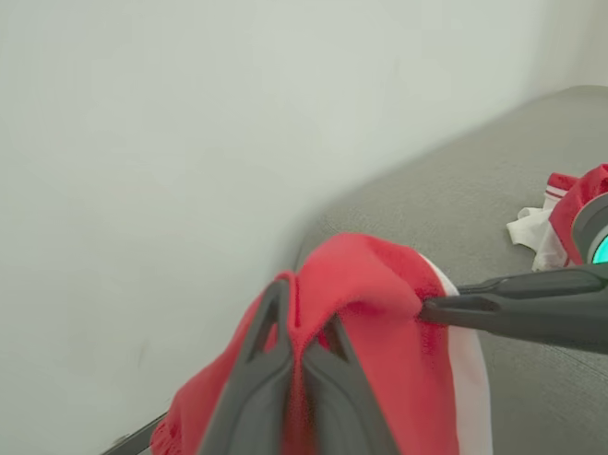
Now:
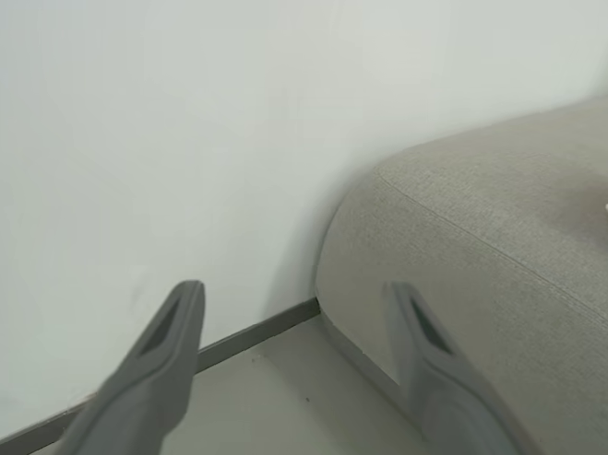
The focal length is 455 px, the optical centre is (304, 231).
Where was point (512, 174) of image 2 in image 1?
[432, 206]
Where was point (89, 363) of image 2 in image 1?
[111, 413]
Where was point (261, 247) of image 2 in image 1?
[241, 293]
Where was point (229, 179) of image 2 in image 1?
[202, 246]
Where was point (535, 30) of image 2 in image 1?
[450, 68]
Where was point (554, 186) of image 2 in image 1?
[467, 212]
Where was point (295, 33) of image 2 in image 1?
[235, 127]
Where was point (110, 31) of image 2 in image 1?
[89, 164]
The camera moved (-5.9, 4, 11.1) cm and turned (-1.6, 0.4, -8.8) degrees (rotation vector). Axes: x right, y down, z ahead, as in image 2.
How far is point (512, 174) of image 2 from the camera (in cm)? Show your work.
Match in image 1: (432, 206)
Lens distortion: small
With the camera's turn undone = (432, 206) rotated by (1.6, -0.4, 8.8) degrees = (432, 213)
Shift in x = 432 − 512 = -80 px
Pixels from centre = 432 − 304 = 128 px
Depth = (focal length × move right − pixels from centre × move ahead) / shift = (455 × (-5.9) − 128 × 11.1) / (-80) = (-2684.5 − 1420.8) / (-80) = -4105.3 / (-80) = 51.3 cm
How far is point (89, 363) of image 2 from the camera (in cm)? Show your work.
Match in image 1: (111, 413)
Lens distortion: small
With the camera's turn undone = (111, 413) rotated by (1.6, -0.4, 8.8) degrees = (85, 367)
Shift in x = 85 − 89 = -4 px, too small to triangulate
Depth ≈ 52.8 cm
